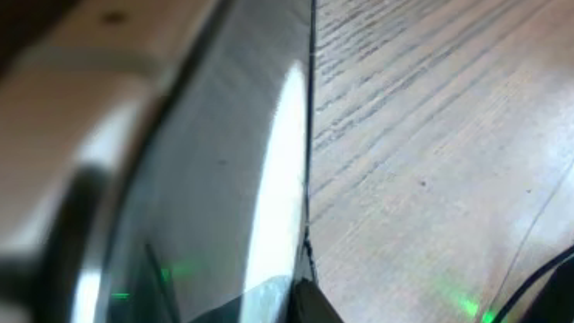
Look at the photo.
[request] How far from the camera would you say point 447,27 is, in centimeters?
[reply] 14.1 cm.
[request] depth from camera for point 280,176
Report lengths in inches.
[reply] 3.6 in.
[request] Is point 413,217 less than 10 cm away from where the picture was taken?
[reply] Nope.
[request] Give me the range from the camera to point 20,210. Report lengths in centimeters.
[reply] 6.0 cm.
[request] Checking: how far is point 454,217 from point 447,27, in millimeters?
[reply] 89 mm.
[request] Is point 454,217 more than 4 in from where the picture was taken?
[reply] Yep.
